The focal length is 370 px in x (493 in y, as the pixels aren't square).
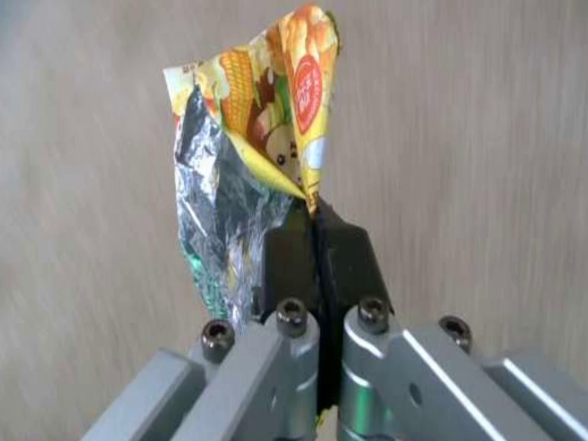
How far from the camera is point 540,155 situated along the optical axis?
0.975ft

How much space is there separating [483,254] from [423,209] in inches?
2.02

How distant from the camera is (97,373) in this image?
1.109ft

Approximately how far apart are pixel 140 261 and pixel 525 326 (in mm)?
338

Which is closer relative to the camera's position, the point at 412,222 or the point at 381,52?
the point at 412,222

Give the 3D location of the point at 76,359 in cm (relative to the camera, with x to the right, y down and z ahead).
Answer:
(-21.5, 10.3, 35.1)

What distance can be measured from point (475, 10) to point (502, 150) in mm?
130

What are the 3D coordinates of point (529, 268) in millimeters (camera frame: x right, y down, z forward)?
(168, 25, 269)

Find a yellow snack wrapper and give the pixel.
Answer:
(268,121)

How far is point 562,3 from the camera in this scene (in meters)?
0.345

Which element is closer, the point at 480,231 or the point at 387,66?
the point at 480,231

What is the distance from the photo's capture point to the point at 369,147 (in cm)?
34.6

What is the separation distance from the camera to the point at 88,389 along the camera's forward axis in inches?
13.17

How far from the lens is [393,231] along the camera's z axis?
309mm

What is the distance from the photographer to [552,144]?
11.74 inches

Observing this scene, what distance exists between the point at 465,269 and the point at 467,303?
0.067 feet

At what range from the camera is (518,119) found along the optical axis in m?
0.314
